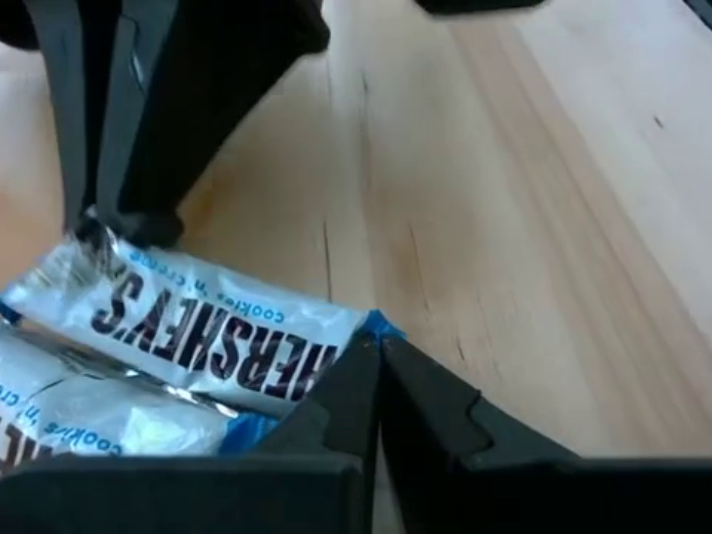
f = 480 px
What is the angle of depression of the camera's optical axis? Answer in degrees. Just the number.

56

